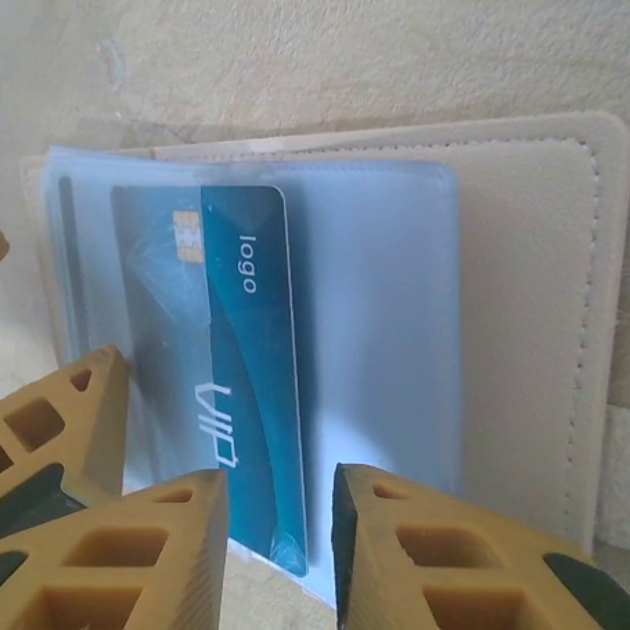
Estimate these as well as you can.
Query: how much left or right till im lined up with the blue-grey credit card at x=205, y=256
Result: left 1.7 cm
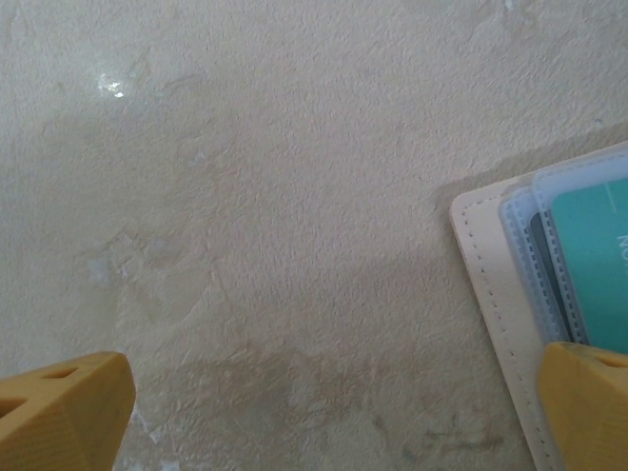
Query: how much left or right till im lined up with the teal credit card at x=611, y=223
Result: right 6.3 cm
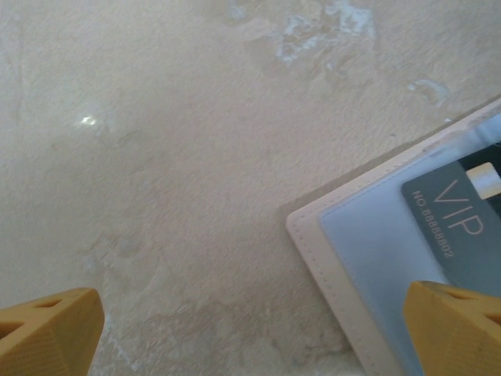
Query: how much left or right till im lined up with the card holder at x=358, y=238
Result: right 4.2 cm
